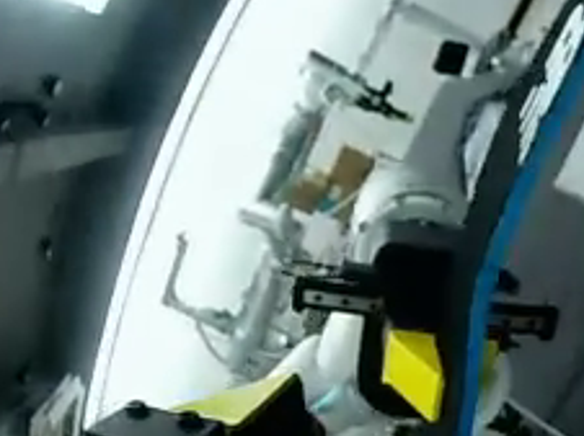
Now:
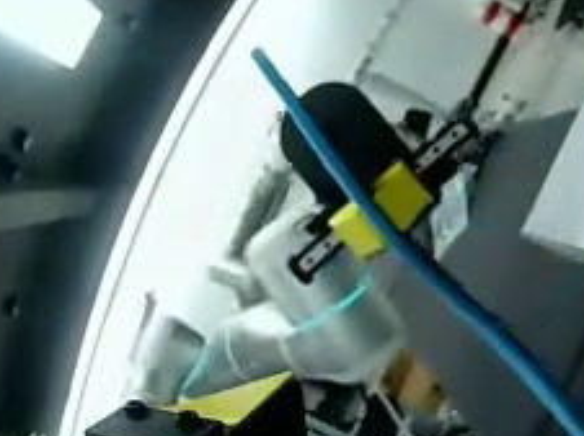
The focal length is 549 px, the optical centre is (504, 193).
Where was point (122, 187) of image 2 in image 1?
[155, 124]
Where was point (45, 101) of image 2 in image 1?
[73, 46]
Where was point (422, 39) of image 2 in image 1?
out of view
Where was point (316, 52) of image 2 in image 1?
out of view
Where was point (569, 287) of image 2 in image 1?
out of view
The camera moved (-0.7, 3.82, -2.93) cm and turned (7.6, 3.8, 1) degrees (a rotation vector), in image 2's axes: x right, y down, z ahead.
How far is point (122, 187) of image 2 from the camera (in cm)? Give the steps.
In image 1: (155, 124)
Lens distortion: too large to triangulate
Depth ~ 396.2 cm
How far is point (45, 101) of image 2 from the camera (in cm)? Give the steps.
In image 1: (73, 46)
Lens distortion: too large to triangulate
Depth ~ 297.4 cm
